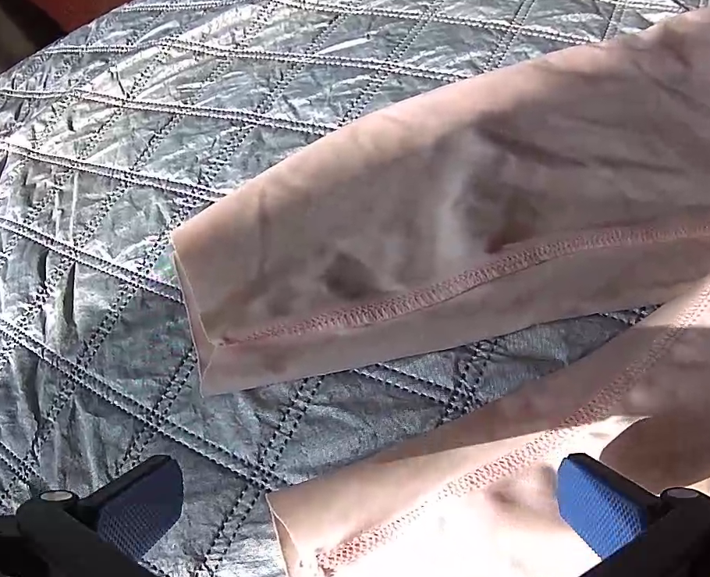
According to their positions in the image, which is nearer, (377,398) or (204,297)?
(377,398)

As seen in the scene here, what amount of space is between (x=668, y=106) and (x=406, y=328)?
0.162 m

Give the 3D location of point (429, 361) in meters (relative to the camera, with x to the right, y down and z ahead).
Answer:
(0.025, 0.025, 0.196)

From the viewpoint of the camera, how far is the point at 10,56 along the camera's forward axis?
81.2 cm

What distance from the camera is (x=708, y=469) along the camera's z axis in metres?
0.146

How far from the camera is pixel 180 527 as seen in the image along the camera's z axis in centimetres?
18.3

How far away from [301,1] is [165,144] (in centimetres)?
12.9

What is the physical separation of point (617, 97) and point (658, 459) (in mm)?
168

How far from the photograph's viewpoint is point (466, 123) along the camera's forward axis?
0.249 m

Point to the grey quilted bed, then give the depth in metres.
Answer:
(137,104), 0.322 metres

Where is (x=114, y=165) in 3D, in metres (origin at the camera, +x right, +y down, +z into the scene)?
(-0.131, -0.068, 0.295)

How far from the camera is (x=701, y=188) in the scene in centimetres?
20.6

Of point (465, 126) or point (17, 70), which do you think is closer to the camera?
point (465, 126)

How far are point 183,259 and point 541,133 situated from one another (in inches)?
6.44

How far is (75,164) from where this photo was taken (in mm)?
308

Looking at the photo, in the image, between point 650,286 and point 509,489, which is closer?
point 509,489

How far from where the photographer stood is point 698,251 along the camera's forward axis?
192mm

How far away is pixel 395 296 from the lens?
0.212 m
